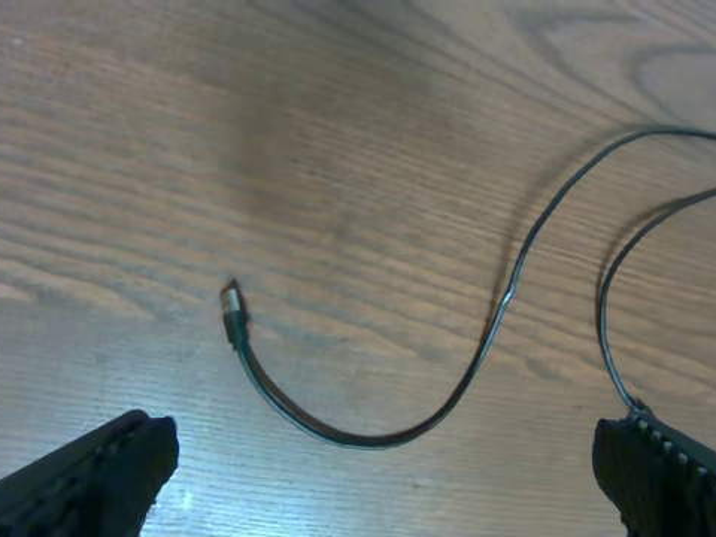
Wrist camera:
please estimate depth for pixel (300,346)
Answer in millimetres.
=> Approx. 299 mm
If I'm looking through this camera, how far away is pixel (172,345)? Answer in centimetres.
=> Approx. 28.3 cm
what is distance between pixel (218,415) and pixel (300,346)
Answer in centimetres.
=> Approx. 6.1 cm
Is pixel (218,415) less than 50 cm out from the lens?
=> Yes
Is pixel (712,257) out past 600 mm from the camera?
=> No
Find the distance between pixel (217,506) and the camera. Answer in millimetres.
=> Approx. 286 mm
